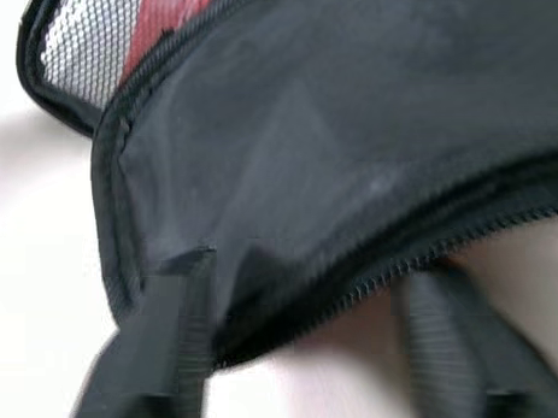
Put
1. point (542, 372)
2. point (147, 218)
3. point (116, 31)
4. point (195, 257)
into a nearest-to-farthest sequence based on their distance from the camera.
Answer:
point (542, 372) → point (195, 257) → point (147, 218) → point (116, 31)

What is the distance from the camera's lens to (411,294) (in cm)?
7.9

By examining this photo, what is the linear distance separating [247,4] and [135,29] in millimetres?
75

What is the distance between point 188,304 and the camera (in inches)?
2.84

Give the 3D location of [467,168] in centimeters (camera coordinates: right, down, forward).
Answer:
(2.9, -0.6, 7.6)

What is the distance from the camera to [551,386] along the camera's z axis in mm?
62

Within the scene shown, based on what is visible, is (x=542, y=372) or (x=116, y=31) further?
(x=116, y=31)

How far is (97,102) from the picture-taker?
0.217 meters

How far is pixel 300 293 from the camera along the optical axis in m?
0.082

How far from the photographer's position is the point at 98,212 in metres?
0.144

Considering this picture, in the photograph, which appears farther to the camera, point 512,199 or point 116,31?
point 116,31

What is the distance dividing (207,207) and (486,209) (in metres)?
0.068

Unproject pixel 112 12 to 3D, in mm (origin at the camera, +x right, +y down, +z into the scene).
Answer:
(-74, -88, 209)

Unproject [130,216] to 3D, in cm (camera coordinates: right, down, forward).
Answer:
(-4.2, 0.2, 13.4)

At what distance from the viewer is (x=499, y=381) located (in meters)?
0.062

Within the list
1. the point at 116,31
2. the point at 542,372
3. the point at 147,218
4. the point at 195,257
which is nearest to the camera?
the point at 542,372

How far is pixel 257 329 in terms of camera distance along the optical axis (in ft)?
0.282

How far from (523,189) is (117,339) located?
0.216 feet

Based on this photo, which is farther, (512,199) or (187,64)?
(187,64)

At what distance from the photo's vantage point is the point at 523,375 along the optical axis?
0.205 feet

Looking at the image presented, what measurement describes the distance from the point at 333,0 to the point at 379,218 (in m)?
0.083

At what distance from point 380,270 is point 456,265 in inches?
0.46
